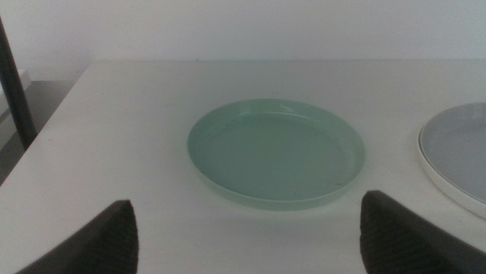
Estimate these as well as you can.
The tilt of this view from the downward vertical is 57 deg.
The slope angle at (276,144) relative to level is 0 deg.
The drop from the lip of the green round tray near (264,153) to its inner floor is 15 millimeters.
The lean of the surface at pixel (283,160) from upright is 90 deg.
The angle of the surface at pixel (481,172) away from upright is 90 deg.
